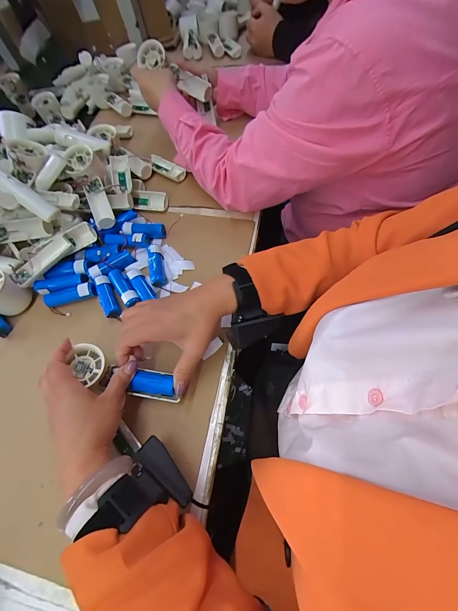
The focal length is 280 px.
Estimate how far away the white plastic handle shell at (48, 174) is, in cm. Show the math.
Opposite edges: (61, 154), (38, 191)
Actual size ≈ 7.2 cm
Size in pixels = √((61 - 38)² + (191 - 154)²) = 44 px
Depth = focal length · actual size / size in pixels = 280 · 7.2 / 44 = 45.8 cm
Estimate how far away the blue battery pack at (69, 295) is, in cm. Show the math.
Opposite edges: (44, 303), (95, 287)
Actual size ≈ 8.2 cm
Size in pixels = √((95 - 44)² + (303 - 287)²) = 53 px
Depth = focal length · actual size / size in pixels = 280 · 8.2 / 53 = 43.3 cm
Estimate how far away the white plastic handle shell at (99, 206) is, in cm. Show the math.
Opposite edges: (89, 179), (108, 229)
Actual size ≈ 9.1 cm
Size in pixels = √((108 - 89)² + (229 - 179)²) = 53 px
Depth = focal length · actual size / size in pixels = 280 · 9.1 / 53 = 48.1 cm
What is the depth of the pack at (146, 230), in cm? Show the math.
Opposite edges: (121, 229), (165, 232)
Actual size ≈ 7.6 cm
Size in pixels = √((165 - 121)² + (232 - 229)²) = 44 px
Depth = focal length · actual size / size in pixels = 280 · 7.6 / 44 = 48.4 cm
